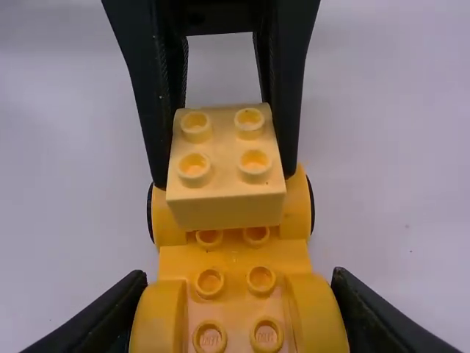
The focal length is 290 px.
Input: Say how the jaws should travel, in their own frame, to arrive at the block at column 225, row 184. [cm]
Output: left: 0.4, up: 3.5, forward: 0.4
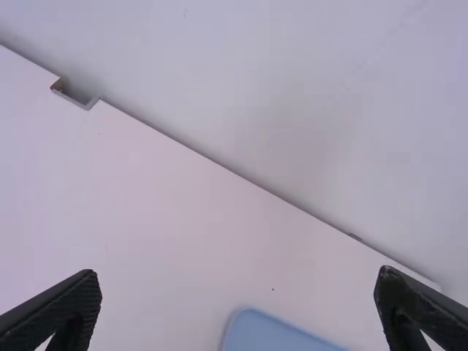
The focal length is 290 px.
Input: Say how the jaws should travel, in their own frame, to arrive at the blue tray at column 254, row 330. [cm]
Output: right: 2.5, down: 28.9, forward: 19.3
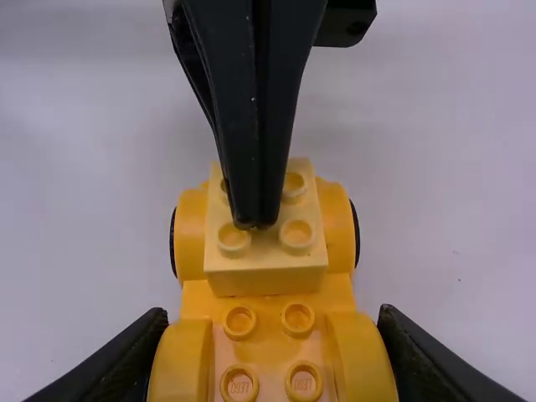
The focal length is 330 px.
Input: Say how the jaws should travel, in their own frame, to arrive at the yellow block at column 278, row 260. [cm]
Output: right: 0.2, up: 2.3, back: 0.0
